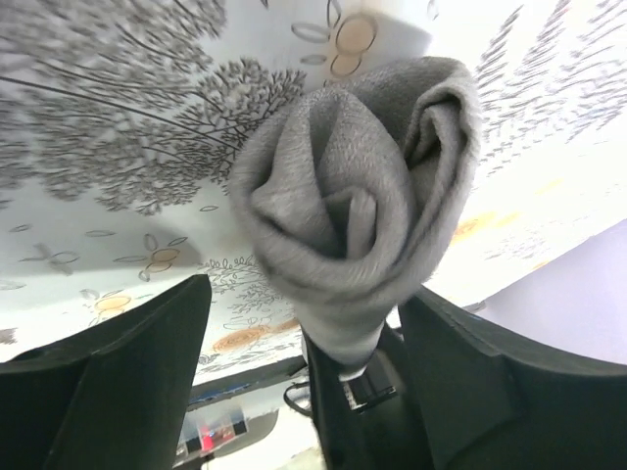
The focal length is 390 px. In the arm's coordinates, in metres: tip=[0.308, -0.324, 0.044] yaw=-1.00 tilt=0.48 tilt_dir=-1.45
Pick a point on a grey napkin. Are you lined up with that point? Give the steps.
Grey napkin: pixel (351, 181)
Going straight down, the gripper lands at: (278, 236)
Error right in the image ~ 0.012 m
Error up in the image ~ 0.065 m
Image right, in the arm's axes = (cos(yaw), sin(yaw)) = (cos(-1.00), sin(-1.00)) = (0.540, -0.841)
Image up, in the arm's axes = (-sin(yaw), cos(yaw)) = (0.841, 0.540)
Move = error right * image right + error up * image up = 0.012 * (0.540, -0.841) + 0.065 * (0.841, 0.540) = (0.061, 0.025) m
New position = tip + move = (0.308, -0.324) + (0.061, 0.025) = (0.369, -0.299) m
Length of the move = sqrt(0.061**2 + 0.025**2) = 0.066 m
Lined up (within 0.02 m)? 0.066 >= 0.02, so no
